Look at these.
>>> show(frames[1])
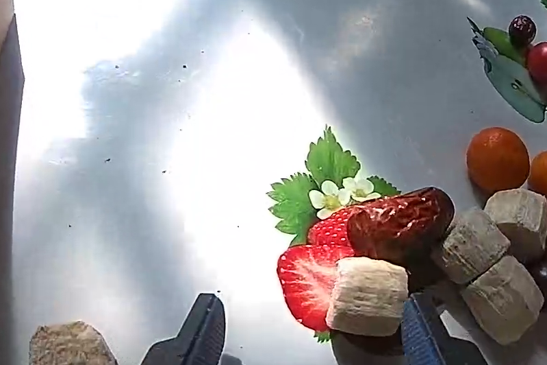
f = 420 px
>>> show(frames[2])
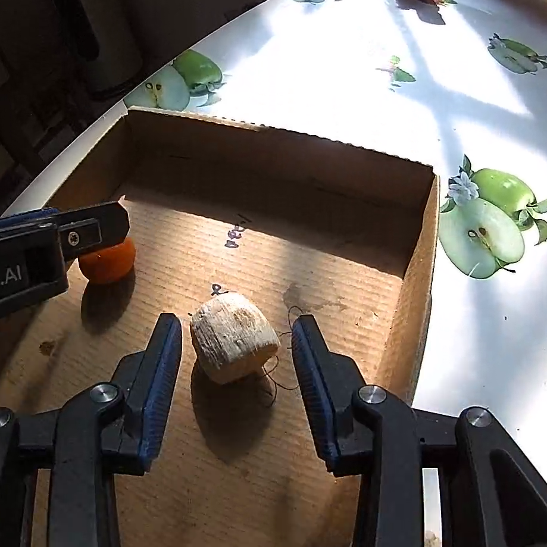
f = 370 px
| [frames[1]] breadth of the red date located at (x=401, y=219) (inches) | 1.0 |
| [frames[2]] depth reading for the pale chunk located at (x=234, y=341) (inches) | 5.3 |
